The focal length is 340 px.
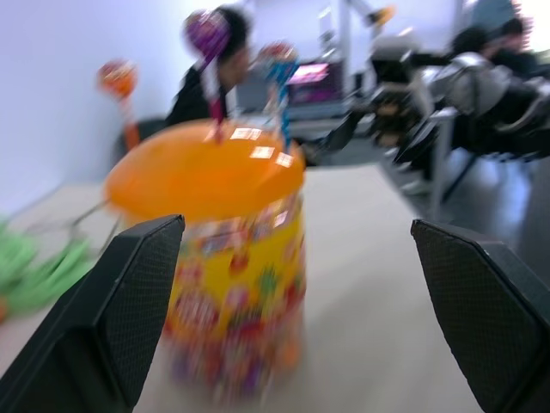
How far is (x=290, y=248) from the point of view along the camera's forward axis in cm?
21.7

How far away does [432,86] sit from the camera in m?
0.370

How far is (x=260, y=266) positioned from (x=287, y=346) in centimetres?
7.7

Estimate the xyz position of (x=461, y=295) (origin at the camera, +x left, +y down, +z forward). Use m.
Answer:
(-0.042, 0.020, 0.076)

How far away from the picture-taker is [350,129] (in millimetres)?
401

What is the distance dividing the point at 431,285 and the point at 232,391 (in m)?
0.219

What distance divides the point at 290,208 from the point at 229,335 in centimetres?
9.6

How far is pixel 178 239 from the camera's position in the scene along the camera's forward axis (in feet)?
0.325

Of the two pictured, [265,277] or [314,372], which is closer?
[265,277]

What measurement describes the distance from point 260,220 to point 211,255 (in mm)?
36

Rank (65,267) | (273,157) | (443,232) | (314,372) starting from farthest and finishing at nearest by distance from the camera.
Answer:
(65,267) > (314,372) > (273,157) > (443,232)

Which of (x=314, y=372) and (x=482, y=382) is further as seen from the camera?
(x=314, y=372)

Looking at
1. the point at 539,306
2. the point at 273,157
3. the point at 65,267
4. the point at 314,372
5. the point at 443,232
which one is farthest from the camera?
the point at 65,267

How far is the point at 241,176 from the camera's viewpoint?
196mm

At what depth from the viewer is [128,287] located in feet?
0.212

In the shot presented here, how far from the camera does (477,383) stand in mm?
70

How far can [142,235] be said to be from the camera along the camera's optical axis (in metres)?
0.076

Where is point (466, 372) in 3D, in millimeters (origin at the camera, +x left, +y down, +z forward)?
(-43, 37, 75)

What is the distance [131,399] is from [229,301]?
0.486 feet

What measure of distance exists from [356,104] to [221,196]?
25.8cm

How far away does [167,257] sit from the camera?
8.7 cm

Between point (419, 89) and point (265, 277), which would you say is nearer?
point (265, 277)

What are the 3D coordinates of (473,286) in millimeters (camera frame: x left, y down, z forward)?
(-42, 17, 72)
